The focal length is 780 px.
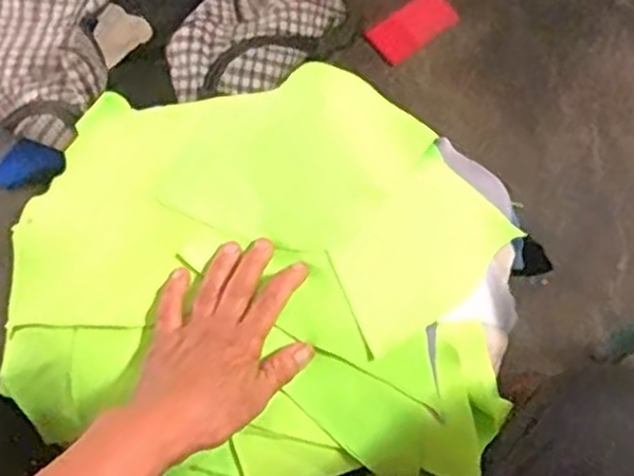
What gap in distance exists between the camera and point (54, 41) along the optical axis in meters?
1.045

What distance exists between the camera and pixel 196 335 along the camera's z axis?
1.806 feet

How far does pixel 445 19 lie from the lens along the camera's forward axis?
1096 mm

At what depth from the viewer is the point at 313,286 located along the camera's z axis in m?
0.577

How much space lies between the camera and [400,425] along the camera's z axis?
0.552m

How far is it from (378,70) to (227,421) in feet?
2.174

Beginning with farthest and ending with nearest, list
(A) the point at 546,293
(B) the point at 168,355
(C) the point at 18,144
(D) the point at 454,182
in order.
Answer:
(C) the point at 18,144
(A) the point at 546,293
(D) the point at 454,182
(B) the point at 168,355

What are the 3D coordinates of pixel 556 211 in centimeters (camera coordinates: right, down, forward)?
(30.3, -3.4, 96.8)

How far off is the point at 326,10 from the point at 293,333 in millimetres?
618

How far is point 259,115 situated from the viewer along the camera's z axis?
2.194 ft

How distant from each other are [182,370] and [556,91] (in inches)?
28.24

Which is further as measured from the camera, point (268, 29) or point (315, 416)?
point (268, 29)

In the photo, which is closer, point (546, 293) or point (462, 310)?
point (462, 310)

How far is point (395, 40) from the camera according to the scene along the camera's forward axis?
1074mm

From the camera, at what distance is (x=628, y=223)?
0.957 m

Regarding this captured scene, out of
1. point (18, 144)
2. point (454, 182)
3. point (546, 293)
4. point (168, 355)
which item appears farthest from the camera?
point (18, 144)

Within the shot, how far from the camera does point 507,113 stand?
1.025 metres

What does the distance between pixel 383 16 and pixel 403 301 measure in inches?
25.10

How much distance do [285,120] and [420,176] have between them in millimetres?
125

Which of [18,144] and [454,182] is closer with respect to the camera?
[454,182]

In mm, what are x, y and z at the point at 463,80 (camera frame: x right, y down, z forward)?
(198, -214, 1049)

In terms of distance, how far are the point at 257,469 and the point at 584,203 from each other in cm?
59.2

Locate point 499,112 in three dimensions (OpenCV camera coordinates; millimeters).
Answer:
(243, -167, 1025)
